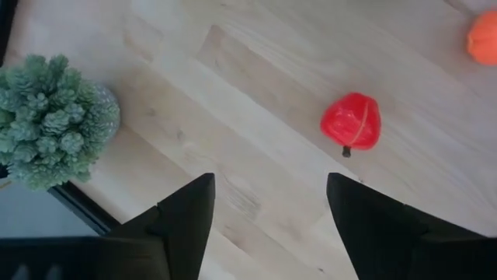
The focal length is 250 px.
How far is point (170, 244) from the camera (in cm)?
6.2
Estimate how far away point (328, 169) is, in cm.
30.1
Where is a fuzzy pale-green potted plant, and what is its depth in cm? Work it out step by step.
Location: (59, 109)
Edges: (59, 55), (59, 183)
Apparent size = 183 − 55 = 128 px
Actual size ≈ 14.8 cm
Distance from the camera = focal length × actual size ÷ apparent size = 250 × 14.8 ÷ 128 = 28.9 cm
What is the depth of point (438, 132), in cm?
26.1
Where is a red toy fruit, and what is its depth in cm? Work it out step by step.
Location: (351, 121)
Edges: (336, 102), (374, 145)
Apparent size = √((374 − 336)² + (145 − 102)²) = 57 px
Actual size ≈ 5.5 cm
Distance from the camera = focal length × actual size ÷ apparent size = 250 × 5.5 ÷ 57 = 24.1 cm
